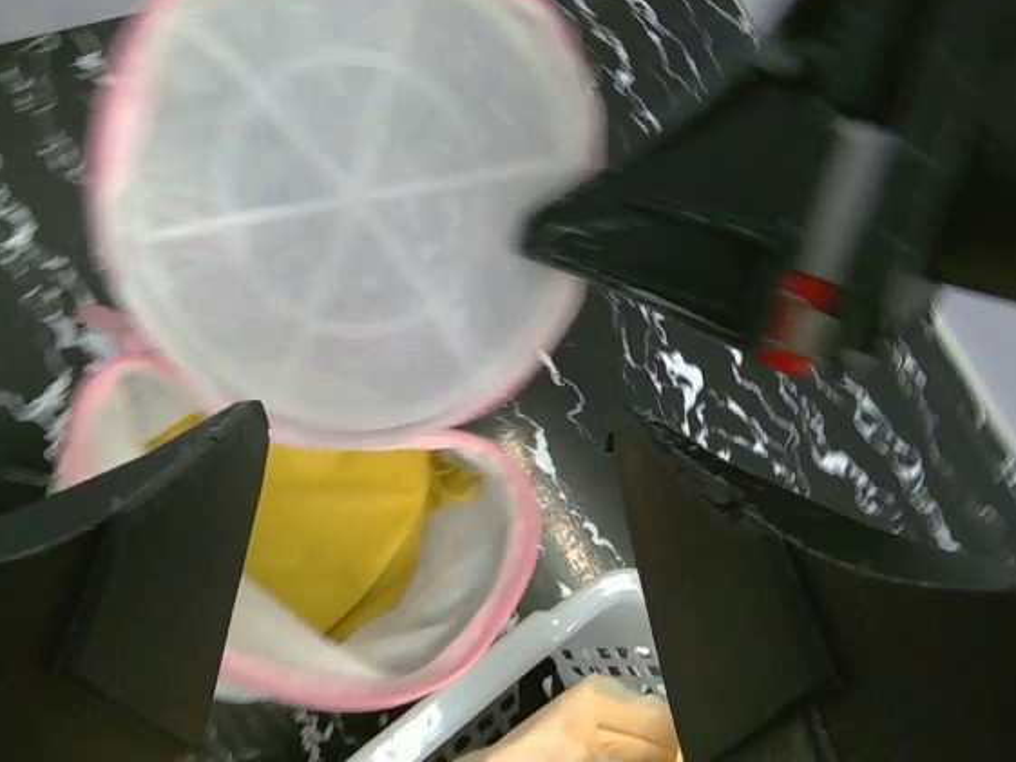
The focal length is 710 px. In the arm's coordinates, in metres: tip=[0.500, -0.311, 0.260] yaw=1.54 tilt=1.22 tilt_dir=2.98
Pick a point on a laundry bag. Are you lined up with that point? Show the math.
Laundry bag: pixel (486, 563)
Going straight down, the gripper lands at: (304, 501)
Offset right in the picture ≈ 0.075 m
Offset up in the picture ≈ -0.025 m
Picture right, in the arm's axes = (cos(yaw), sin(yaw)) = (cos(1.54), sin(1.54)) = (0.031, 1.000)
Picture up, in the arm's axes = (-sin(yaw), cos(yaw)) = (-1.000, 0.031)
Move = offset right · picture right + offset up · picture up = 0.075 · (0.031, 1.000) + (-0.025) · (-1.000, 0.031) = (0.027, 0.074) m
New position = tip + move = (0.500, -0.311) + (0.027, 0.074) = (0.527, -0.237) m
Distance to move = √(0.027² + 0.074²) = 0.079 m
Lined up (within 0.02 m)? 0.079 ≥ 0.02, so no
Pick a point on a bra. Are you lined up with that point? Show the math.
Bra: pixel (332, 527)
Going straight down, the gripper lands at: (304, 501)
Offset right in the picture ≈ 0.013 m
Offset up in the picture ≈ -0.011 m
Picture right, in the arm's axes = (cos(yaw), sin(yaw)) = (cos(1.54), sin(1.54)) = (0.031, 1.000)
Picture up, in the arm's axes = (-sin(yaw), cos(yaw)) = (-1.000, 0.031)
Move = offset right · picture right + offset up · picture up = 0.013 · (0.031, 1.000) + (-0.011) · (-1.000, 0.031) = (0.011, 0.013) m
New position = tip + move = (0.500, -0.311) + (0.011, 0.013) = (0.511, -0.298) m
Distance to move = √(0.011² + 0.013²) = 0.017 m
Lined up (within 0.02 m)? 0.017 < 0.02, so yes
